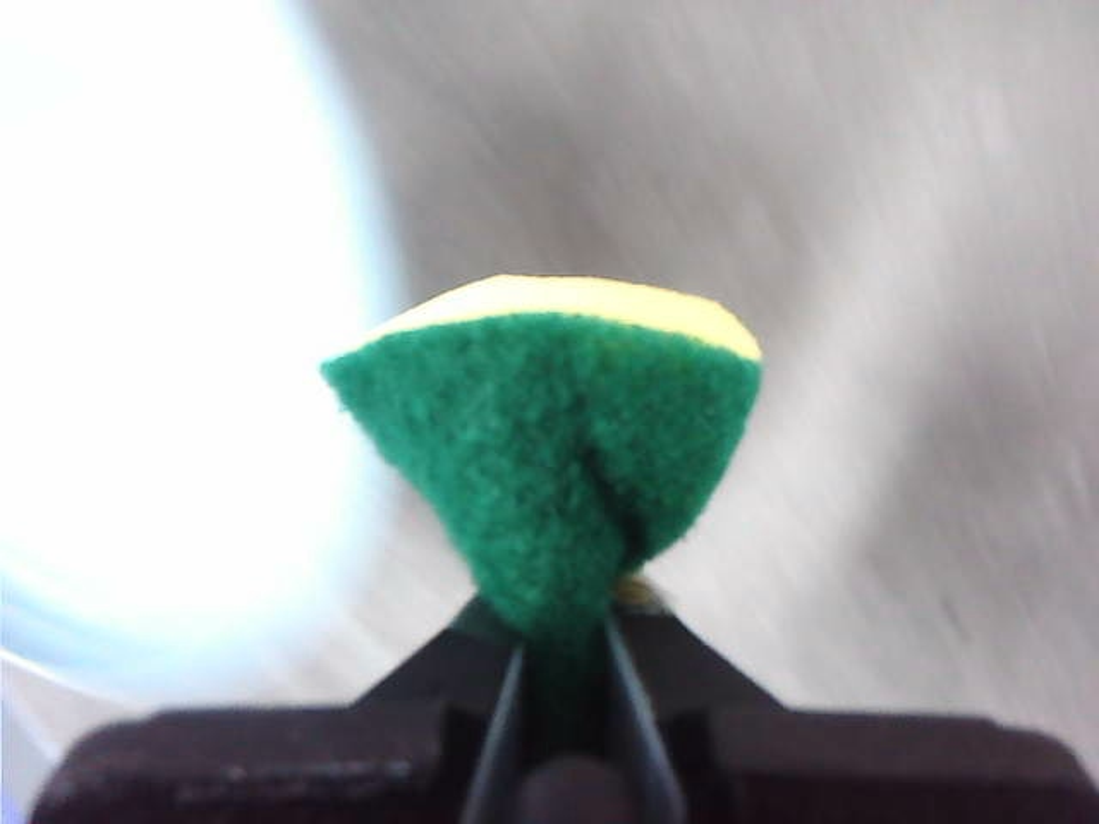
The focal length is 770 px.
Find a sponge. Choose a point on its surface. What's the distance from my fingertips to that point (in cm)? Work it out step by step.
Where the fingertips would meet: pixel (562, 559), depth ≈ 13.4 cm
Sponge: pixel (562, 412), depth ≈ 9.4 cm
Forward = object depth - fingertip depth = 9.4 - 13.4 = -4.0 cm
Right of the fingertips ≈ 0.0 cm
Down from the fingertips ≈ -2.6 cm
Total distance = √(forward² + right² + down²) = √((-4.0)² + 0.0² + (-2.6)²) = 4.8 cm
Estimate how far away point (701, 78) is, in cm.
31.1
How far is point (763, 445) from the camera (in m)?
0.270
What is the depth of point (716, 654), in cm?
9.1
